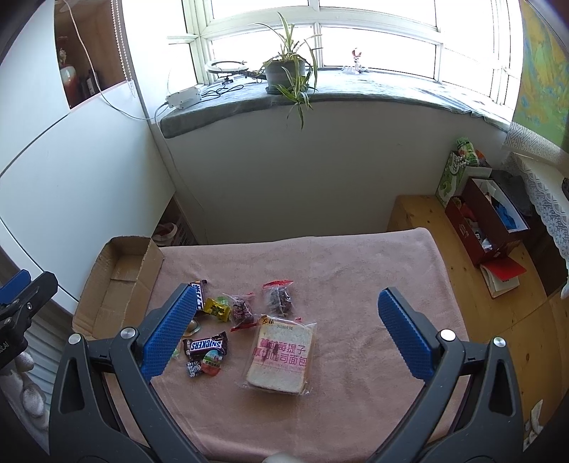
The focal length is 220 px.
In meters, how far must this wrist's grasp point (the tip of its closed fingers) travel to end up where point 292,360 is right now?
0.188

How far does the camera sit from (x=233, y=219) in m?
0.936

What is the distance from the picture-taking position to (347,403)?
22.3cm

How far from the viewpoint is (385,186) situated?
2.684 feet

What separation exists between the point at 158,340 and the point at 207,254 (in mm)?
394

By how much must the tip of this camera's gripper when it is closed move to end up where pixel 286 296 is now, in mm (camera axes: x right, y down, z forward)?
(0, 77, 209)

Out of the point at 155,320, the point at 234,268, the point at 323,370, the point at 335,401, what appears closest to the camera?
the point at 155,320

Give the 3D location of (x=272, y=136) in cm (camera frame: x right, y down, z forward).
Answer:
(-4.2, -29.7, 68.9)

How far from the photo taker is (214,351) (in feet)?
0.931

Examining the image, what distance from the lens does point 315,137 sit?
0.692 meters

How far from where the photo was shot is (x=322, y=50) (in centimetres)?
97.2

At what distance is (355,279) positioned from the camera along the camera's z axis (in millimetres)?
366

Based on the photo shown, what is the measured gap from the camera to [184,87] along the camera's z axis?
0.906 meters

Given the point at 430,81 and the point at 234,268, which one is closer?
the point at 234,268

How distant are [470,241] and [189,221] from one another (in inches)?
47.89

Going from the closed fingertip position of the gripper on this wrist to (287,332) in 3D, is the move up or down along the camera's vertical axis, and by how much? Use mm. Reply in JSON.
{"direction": "down", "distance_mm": 111}

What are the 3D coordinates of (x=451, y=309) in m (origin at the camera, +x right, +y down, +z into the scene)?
(0.286, 0.144, 0.276)

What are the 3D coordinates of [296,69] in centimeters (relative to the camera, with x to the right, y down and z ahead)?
(3.0, -42.0, 48.3)

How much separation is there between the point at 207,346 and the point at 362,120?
2.438 feet

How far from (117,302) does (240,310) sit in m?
0.313

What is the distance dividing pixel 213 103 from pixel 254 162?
0.263 metres

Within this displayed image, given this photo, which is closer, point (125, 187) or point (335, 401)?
point (335, 401)

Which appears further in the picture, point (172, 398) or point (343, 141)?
point (343, 141)

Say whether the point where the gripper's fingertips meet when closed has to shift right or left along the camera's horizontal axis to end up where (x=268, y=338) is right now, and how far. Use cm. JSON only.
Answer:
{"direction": "left", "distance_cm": 2.4}

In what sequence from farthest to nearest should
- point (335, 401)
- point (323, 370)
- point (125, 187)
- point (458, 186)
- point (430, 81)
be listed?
point (430, 81) → point (458, 186) → point (125, 187) → point (323, 370) → point (335, 401)

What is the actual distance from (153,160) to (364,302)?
81.4cm

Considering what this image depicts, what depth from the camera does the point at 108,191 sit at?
48.0 centimetres
